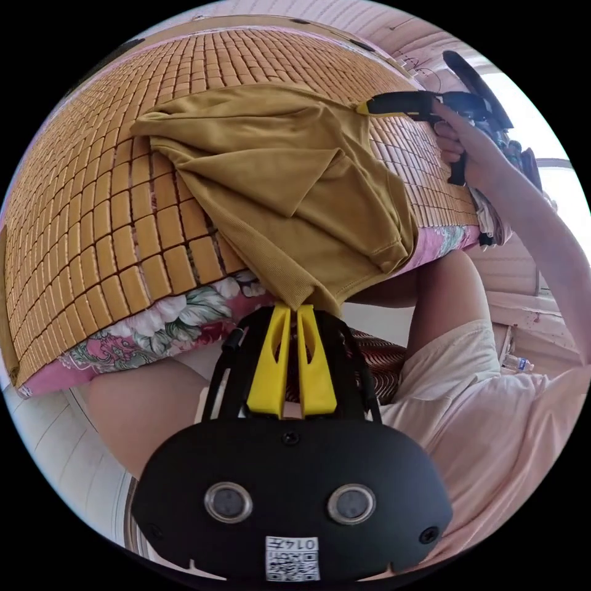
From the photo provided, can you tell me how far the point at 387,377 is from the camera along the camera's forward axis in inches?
10.48

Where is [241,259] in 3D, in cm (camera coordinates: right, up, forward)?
(-4.8, 3.6, 13.9)

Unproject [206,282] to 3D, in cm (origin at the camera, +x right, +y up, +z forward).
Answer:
(-7.5, 1.6, 13.0)

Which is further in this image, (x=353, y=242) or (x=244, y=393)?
(x=353, y=242)

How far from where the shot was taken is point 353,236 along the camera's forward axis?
164 millimetres

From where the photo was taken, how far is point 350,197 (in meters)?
0.153

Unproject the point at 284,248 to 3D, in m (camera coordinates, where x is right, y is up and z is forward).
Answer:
(-0.012, 0.048, 0.150)

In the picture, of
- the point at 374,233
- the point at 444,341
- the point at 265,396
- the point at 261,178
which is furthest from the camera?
the point at 444,341

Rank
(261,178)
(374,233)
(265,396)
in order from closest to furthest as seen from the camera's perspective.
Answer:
(265,396)
(261,178)
(374,233)

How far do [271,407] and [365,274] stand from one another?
0.172 m

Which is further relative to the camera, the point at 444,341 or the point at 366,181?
the point at 444,341

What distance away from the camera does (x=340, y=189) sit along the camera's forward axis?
5.91 inches

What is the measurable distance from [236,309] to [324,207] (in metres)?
0.130

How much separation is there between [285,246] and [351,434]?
5.63 inches

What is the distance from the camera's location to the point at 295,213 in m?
0.146

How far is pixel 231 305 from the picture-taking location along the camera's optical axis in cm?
15.1

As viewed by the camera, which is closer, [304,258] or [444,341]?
[304,258]

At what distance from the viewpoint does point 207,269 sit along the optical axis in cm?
12.9

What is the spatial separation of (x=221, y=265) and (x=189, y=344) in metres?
0.090

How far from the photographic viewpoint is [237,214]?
0.433ft

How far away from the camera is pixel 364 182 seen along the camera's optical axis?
0.471ft

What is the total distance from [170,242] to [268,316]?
0.105 m

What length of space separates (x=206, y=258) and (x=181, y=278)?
0.026 meters
